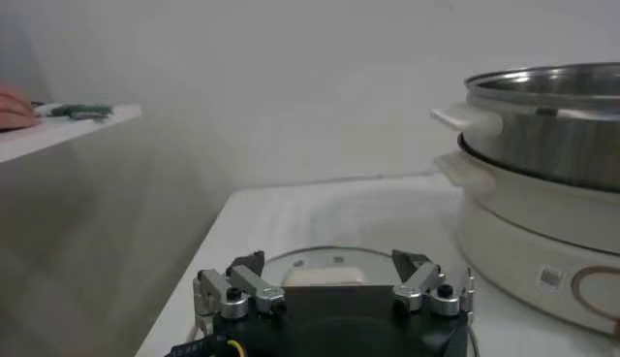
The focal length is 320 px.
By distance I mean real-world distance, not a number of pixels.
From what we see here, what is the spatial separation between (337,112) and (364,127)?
0.065 m

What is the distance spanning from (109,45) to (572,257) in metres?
0.768

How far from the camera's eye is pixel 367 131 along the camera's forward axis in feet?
2.174

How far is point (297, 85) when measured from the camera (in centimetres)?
62.8

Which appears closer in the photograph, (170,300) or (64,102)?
(170,300)

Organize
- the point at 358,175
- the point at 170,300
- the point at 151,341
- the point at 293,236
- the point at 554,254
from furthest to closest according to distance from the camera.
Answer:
the point at 358,175, the point at 293,236, the point at 170,300, the point at 151,341, the point at 554,254

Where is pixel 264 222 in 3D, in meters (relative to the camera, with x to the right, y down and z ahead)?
(-0.083, 0.071, 0.552)

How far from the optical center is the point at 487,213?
13.55 inches

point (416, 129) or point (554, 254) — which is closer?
point (554, 254)

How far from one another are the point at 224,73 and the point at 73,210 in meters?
0.494

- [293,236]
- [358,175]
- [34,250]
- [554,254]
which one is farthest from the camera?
[34,250]

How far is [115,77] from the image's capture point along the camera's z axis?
62.4 cm

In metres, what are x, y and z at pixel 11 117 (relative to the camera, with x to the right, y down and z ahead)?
(-0.375, -0.079, 0.392)

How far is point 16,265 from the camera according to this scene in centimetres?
80.0

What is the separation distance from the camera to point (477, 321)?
319 millimetres

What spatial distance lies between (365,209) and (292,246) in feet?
0.540

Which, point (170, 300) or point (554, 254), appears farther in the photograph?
point (170, 300)

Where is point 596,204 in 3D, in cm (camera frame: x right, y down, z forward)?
(22.4, 1.8, 24.9)

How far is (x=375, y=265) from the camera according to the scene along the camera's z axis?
0.412 m

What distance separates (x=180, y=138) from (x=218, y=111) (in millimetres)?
104

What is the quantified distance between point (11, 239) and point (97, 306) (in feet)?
0.858

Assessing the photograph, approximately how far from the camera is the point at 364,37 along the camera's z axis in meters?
0.592

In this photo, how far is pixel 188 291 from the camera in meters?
0.395
